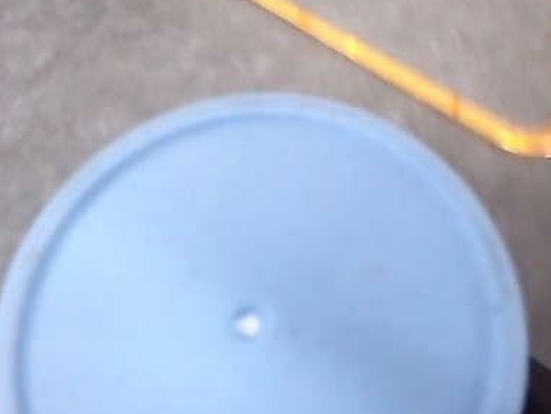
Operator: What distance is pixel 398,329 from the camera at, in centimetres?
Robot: approximately 7.6 centimetres
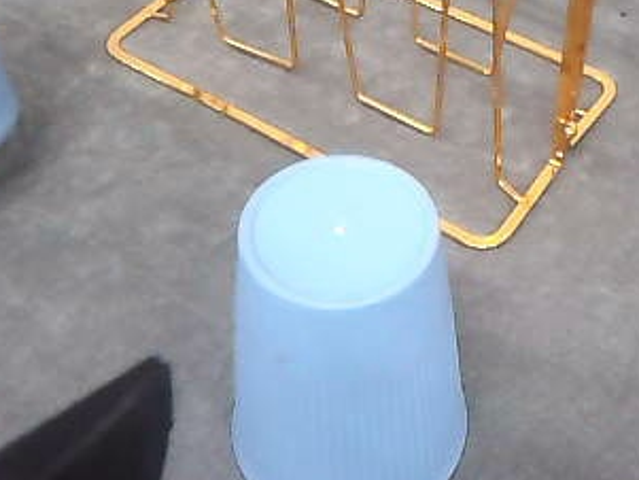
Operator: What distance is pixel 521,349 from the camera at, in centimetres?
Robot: approximately 36.7 centimetres
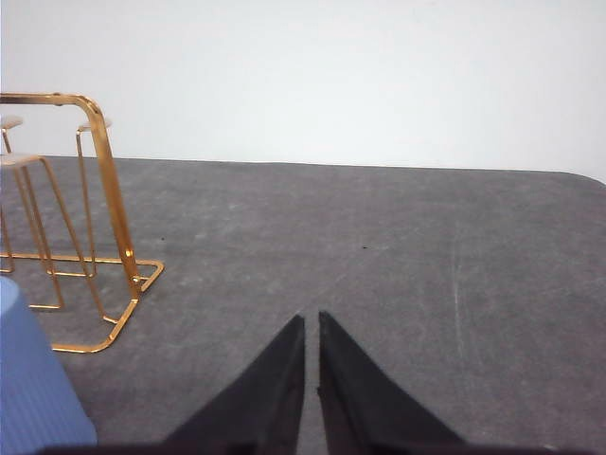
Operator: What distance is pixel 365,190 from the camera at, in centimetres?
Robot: approximately 62.7 centimetres
